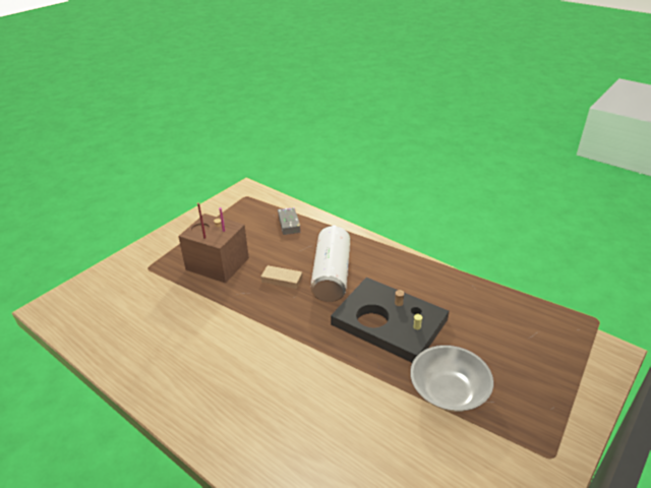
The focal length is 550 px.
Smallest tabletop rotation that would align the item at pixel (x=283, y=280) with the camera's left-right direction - 17 deg
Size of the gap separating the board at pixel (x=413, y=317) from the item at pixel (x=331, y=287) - 0.7 cm
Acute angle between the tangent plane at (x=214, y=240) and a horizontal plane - 1 deg
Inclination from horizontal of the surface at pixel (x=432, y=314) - 0 deg
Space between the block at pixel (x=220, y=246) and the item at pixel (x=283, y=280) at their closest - 4.7 cm
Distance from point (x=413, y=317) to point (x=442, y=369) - 8.9 cm
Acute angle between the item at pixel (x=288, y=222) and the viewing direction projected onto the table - 11 deg
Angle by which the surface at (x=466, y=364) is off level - 52 deg
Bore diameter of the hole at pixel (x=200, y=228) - 3.0 cm
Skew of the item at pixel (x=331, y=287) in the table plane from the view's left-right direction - 85 deg
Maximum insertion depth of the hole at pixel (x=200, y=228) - 0.4 cm
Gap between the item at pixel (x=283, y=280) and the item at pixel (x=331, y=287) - 2.2 cm
